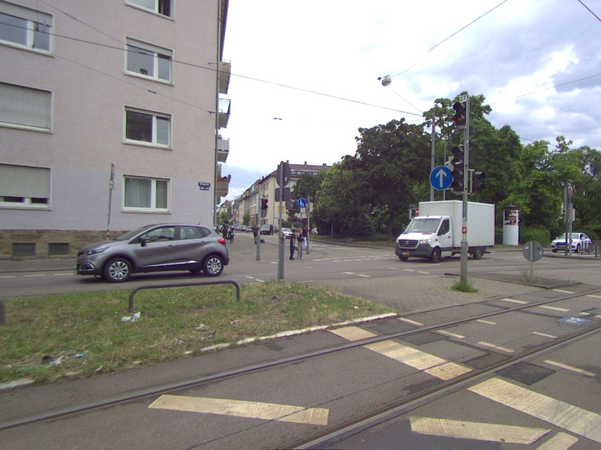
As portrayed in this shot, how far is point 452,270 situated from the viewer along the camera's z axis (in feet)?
39.9

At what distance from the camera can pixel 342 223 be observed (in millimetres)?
41792

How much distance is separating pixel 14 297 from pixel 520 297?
10116 millimetres

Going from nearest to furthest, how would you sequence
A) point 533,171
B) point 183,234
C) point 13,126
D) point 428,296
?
1. point 428,296
2. point 183,234
3. point 13,126
4. point 533,171

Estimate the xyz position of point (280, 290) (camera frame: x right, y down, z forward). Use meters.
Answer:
(-0.43, 1.40, 8.22)

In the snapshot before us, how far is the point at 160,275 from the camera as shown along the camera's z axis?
34.6ft

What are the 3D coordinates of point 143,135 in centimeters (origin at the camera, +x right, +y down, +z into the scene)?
(-827, -450, 1972)

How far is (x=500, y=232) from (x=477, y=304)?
3533cm

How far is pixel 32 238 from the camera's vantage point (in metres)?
14.5

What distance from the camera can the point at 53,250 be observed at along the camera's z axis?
1492cm

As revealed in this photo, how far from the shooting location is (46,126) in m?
14.8

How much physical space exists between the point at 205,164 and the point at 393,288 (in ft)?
41.3

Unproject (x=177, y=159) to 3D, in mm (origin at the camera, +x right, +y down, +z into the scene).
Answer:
(-5774, -2970, 17507)

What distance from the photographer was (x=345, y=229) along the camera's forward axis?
4334 centimetres

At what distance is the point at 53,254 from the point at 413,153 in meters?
26.5

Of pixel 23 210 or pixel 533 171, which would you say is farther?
pixel 533 171

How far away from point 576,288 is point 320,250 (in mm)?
15615

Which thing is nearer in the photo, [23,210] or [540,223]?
[23,210]

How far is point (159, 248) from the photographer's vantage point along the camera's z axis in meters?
10.3

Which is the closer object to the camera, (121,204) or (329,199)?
(121,204)

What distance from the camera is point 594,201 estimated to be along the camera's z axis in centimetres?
5288

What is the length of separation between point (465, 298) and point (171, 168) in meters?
14.1

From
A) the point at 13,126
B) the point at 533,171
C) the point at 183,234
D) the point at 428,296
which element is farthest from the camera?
the point at 533,171
